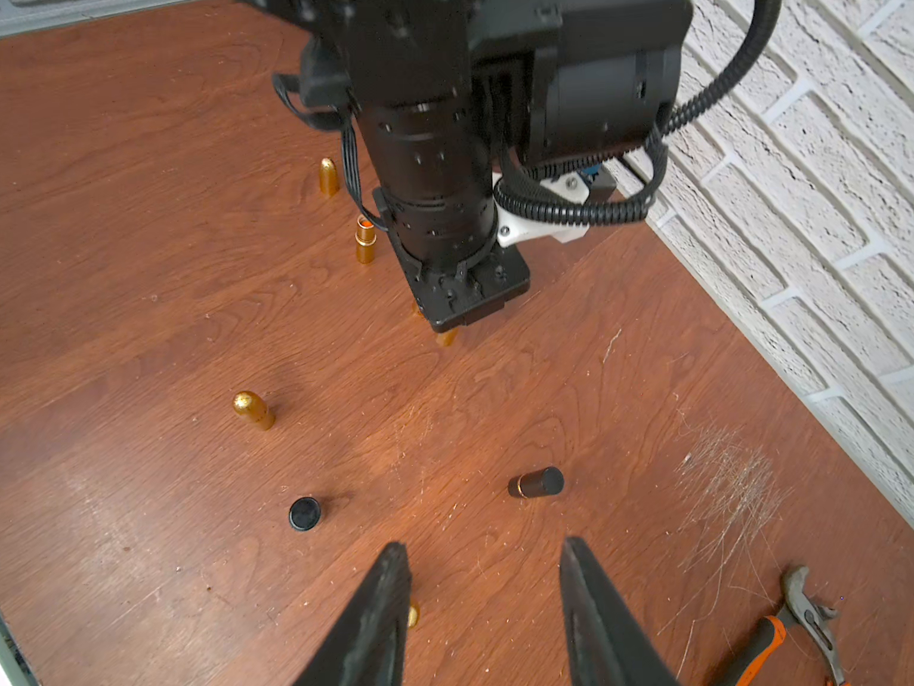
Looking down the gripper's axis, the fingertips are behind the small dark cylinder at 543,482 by 172 mm.
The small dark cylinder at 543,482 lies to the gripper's right.
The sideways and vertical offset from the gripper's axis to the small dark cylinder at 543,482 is 38 mm right and 148 mm down.
